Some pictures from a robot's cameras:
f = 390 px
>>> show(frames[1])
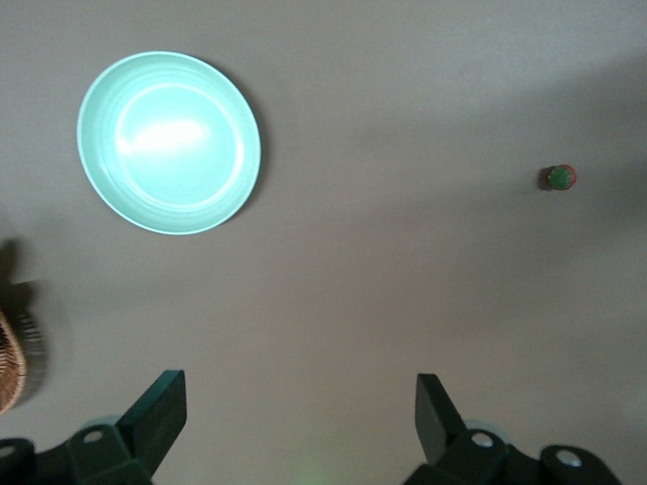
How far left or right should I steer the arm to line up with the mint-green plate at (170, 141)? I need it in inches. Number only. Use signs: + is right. -6.7
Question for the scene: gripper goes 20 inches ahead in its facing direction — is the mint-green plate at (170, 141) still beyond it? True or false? False.
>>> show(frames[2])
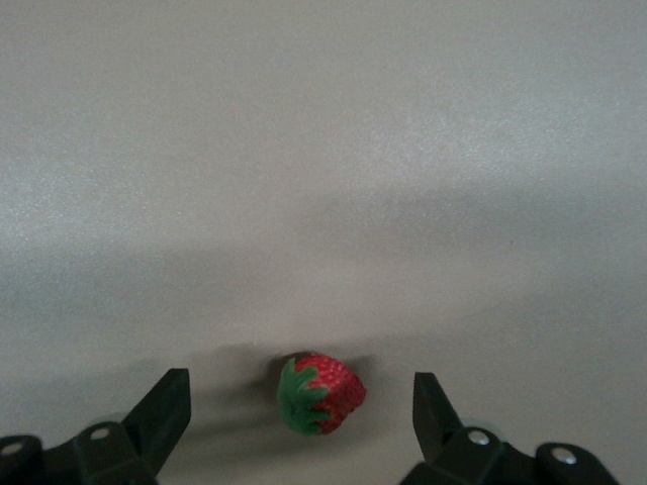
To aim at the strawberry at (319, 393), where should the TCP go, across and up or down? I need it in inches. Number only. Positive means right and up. (0.3, 0.3)
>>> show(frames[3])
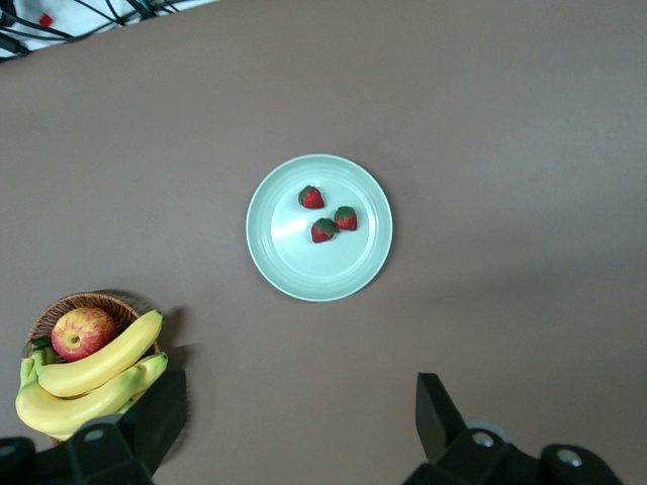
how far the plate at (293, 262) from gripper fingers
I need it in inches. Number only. 15.5
